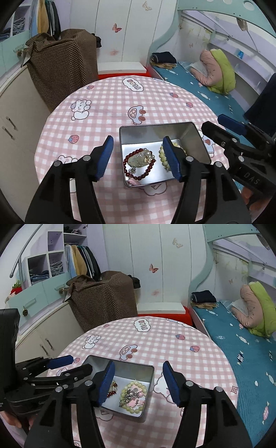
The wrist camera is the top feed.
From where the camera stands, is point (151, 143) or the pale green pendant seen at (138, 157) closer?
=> the pale green pendant seen at (138, 157)
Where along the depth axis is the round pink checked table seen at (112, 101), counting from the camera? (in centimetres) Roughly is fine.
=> Depth: 30 cm.
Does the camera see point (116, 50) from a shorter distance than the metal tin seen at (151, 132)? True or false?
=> false
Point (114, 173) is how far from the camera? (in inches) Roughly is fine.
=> 7 in, roughly.
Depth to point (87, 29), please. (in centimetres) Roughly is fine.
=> Roughly 89 cm.
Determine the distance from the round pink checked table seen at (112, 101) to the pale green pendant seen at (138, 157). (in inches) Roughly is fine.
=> Estimated: 7 in.
